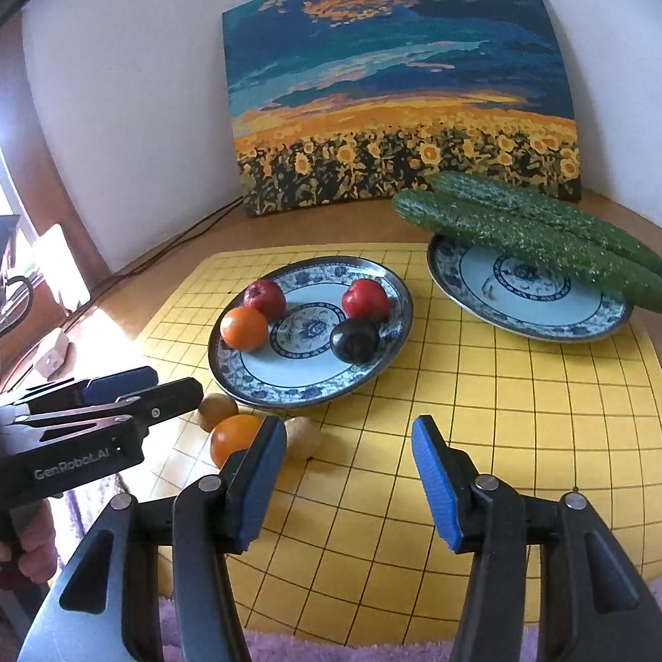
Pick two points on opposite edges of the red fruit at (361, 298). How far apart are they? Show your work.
True span ~ 3.0 cm
Edges: (343, 295), (389, 304)
Apparent span = sqrt((389 - 343)**2 + (304 - 295)**2) = 47 px
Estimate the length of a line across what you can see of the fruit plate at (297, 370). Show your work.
True span ~ 14.3 cm
Edges: (212, 373), (407, 290)
Apparent span = sqrt((407 - 212)**2 + (373 - 290)**2) = 212 px
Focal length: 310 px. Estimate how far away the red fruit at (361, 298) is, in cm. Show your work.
Depth = focal length * true span / apparent span = 310 * 3.0 / 47 = 19.8 cm
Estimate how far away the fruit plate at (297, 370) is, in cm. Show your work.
Depth = focal length * true span / apparent span = 310 * 14.3 / 212 = 20.9 cm
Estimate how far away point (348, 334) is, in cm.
17.7
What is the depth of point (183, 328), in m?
0.261
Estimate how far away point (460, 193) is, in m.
0.249
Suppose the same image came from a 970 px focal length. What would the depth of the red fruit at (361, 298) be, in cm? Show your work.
Depth = focal length * true span / apparent span = 970 * 3.0 / 47 = 61.9 cm
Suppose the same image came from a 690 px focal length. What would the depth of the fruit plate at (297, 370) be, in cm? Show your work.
Depth = focal length * true span / apparent span = 690 * 14.3 / 212 = 46.5 cm
